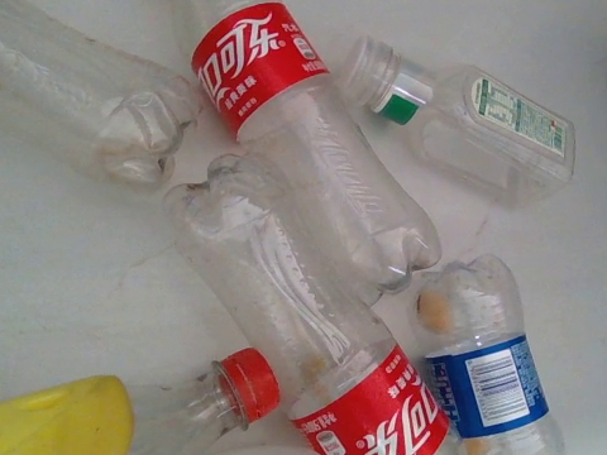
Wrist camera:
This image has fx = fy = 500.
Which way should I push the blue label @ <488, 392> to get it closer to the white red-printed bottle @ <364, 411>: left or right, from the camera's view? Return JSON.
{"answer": "left"}
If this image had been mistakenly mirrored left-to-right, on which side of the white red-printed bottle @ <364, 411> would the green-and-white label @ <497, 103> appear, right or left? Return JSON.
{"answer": "left"}
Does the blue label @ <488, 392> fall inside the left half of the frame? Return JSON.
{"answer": "no"}
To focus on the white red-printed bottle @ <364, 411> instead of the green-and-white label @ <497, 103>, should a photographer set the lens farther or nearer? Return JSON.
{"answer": "nearer"}
